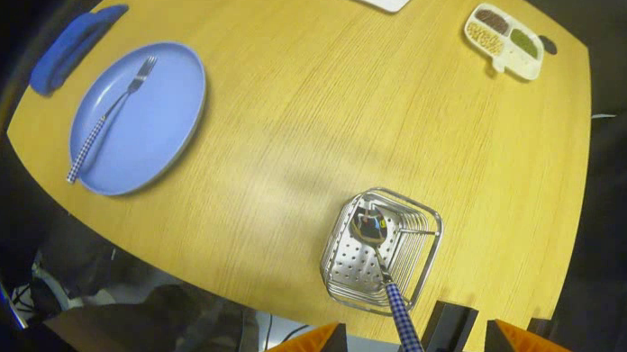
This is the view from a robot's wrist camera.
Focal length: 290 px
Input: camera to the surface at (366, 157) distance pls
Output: approximately 13.1 inches
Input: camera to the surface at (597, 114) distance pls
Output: approximately 19.8 inches
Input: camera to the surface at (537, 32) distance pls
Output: approximately 15.0 inches
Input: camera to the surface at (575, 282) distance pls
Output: approximately 16.5 inches
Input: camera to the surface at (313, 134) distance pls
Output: approximately 13.3 inches
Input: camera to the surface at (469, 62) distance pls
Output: approximately 14.2 inches
